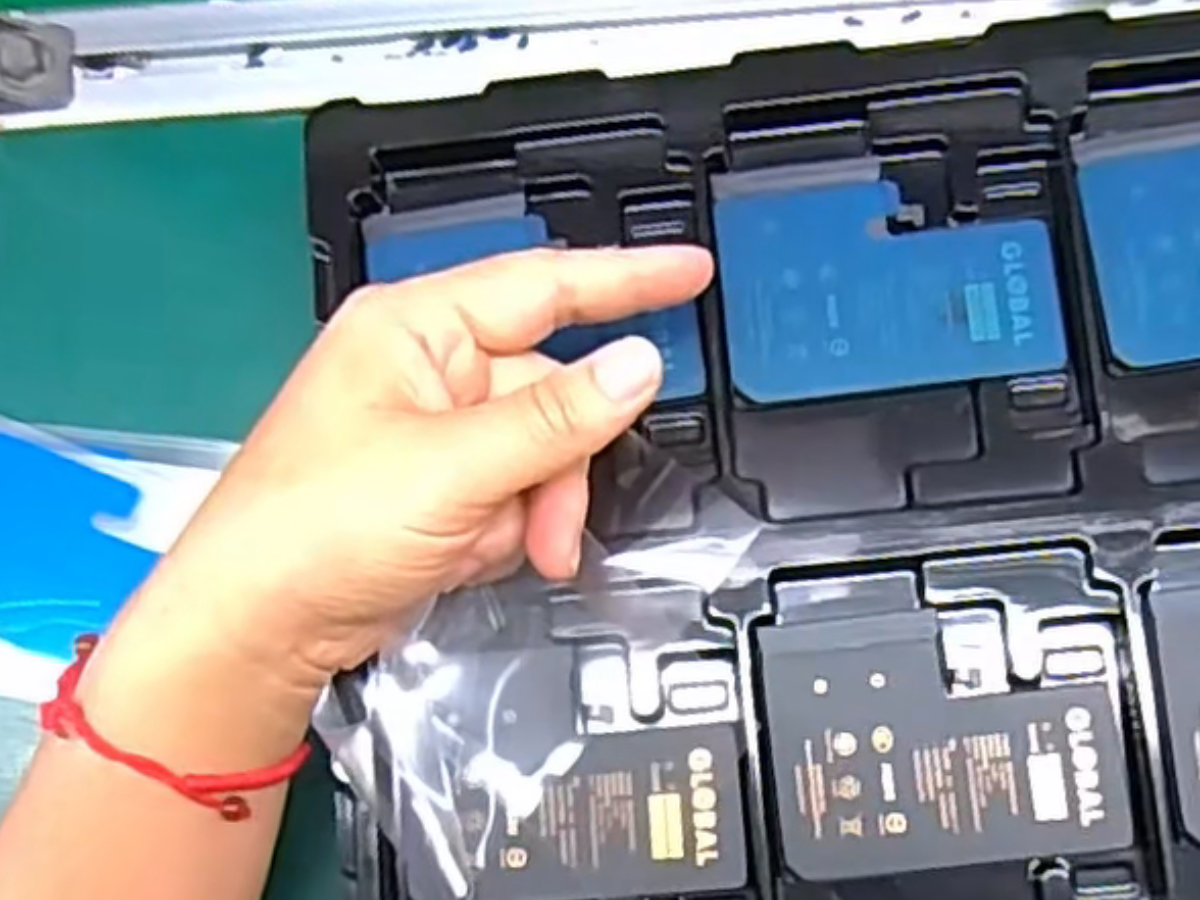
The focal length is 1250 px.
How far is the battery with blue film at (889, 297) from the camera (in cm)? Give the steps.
Edge pixels: (717, 281), (1058, 281)
Real size: about 9.4 cm
Apparent size = 1058 - 717 = 341 px
Distance from the camera = focal length * real size / apparent size = 1250 * 9.4 / 341 = 34.5 cm
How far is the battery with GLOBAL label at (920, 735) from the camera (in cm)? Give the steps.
Edge pixels: (768, 744), (1127, 744)
Real size: about 9.3 cm
Apparent size = 1127 - 768 = 359 px
Distance from the camera = focal length * real size / apparent size = 1250 * 9.3 / 359 = 32.4 cm
